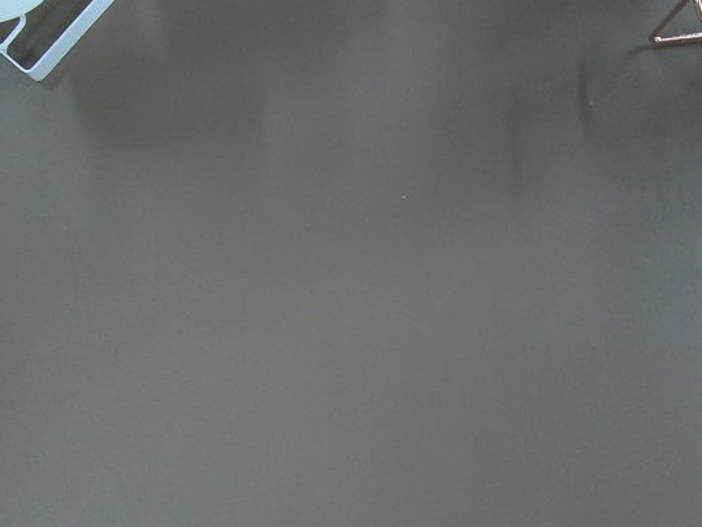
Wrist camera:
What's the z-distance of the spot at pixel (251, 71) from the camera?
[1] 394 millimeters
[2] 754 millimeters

1

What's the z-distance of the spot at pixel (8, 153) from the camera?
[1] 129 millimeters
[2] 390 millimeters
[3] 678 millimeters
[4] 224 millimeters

2

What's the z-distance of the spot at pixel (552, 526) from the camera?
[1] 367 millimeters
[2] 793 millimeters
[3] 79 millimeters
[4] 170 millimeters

1

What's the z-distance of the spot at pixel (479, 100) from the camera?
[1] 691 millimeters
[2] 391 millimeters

2

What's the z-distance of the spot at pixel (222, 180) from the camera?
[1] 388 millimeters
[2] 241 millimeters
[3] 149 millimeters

1

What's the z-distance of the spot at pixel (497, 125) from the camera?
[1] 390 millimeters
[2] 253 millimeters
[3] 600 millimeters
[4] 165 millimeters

1

